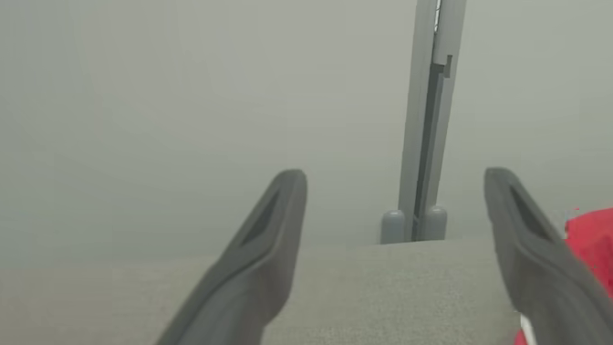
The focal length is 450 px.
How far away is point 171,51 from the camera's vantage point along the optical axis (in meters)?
0.616

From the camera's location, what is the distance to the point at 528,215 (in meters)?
0.083

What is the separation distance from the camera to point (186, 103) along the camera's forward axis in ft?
2.115

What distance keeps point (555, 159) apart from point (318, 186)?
15.92 inches

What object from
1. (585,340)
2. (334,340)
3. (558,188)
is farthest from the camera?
(558,188)

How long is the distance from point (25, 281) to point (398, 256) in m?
0.305

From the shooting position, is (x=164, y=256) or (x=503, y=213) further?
(x=164, y=256)

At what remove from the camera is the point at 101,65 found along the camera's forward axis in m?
0.622

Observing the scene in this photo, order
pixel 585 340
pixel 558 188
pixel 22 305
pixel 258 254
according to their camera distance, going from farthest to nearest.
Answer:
pixel 558 188
pixel 22 305
pixel 258 254
pixel 585 340

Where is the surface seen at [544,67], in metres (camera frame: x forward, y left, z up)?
(0.633, -0.366, 0.163)

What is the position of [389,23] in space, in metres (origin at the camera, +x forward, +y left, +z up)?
(0.604, -0.113, 0.207)

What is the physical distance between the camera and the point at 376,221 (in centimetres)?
73.6

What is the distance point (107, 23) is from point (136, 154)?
17.6 centimetres

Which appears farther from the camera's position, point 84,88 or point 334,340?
point 84,88

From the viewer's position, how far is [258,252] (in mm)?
82

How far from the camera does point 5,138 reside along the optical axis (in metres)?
0.660

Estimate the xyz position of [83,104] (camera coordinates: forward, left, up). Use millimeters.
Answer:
(644, 284, 89)

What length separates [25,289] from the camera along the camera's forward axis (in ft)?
1.293

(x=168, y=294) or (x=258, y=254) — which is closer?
(x=258, y=254)

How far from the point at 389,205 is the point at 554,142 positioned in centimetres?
29.7

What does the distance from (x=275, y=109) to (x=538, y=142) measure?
1.407 feet

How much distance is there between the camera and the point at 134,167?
0.682 meters

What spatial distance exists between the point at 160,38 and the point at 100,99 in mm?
113
